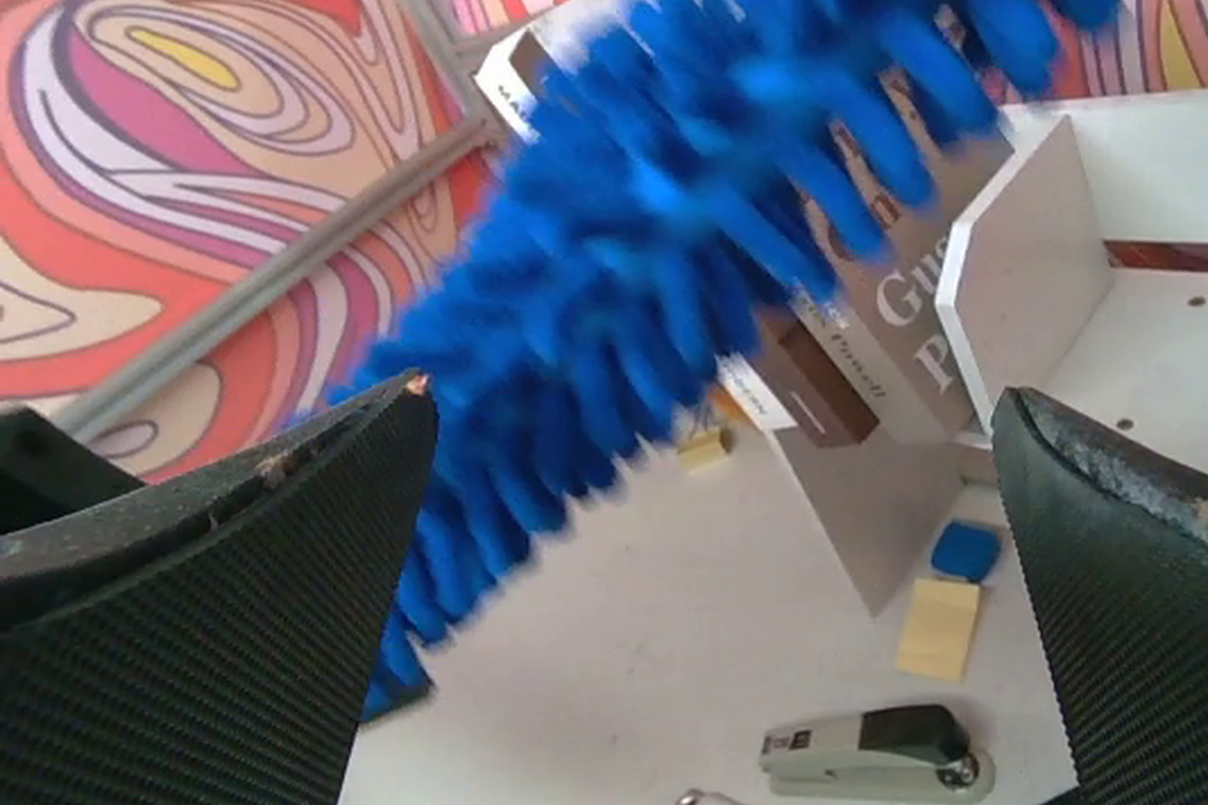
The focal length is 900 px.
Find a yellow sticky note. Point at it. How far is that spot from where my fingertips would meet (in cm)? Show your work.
Where the fingertips would meet: pixel (713, 400), depth ≈ 14.9 cm
Yellow sticky note: pixel (934, 647), depth ≈ 65.6 cm
Ahead = object depth - fingertip depth = 65.6 - 14.9 = 50.7 cm
Right of the fingertips ≈ 15.7 cm
Down from the fingertips ≈ 24.1 cm
Straight-line distance = √(ahead² + right² + down²) = √(50.7² + 15.7² + 24.1²) = 58.3 cm
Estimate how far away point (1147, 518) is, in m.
0.097
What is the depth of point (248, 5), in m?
0.889
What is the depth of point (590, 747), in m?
0.718
